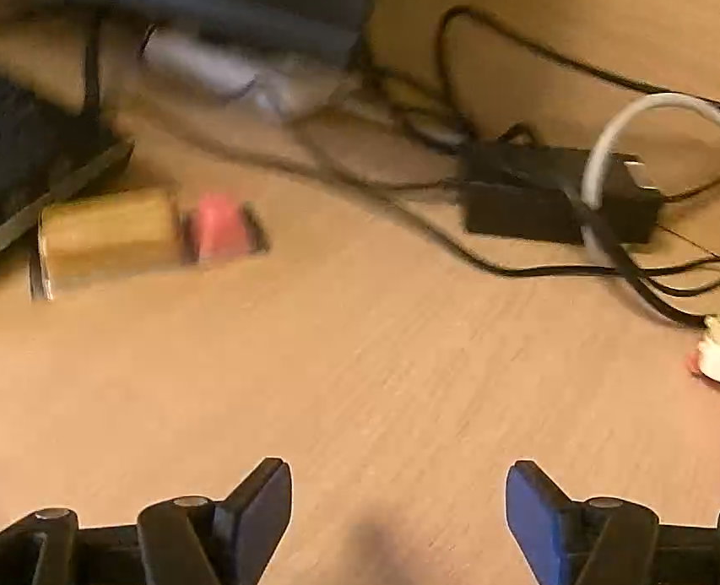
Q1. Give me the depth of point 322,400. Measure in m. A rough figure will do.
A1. 0.24 m.

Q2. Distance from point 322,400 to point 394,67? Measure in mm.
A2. 273 mm.

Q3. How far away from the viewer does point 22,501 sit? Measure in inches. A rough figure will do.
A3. 8 in.

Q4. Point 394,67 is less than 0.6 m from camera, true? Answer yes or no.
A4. Yes.

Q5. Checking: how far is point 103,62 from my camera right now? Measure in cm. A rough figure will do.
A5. 48 cm.

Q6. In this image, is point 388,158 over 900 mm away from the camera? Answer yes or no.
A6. No.

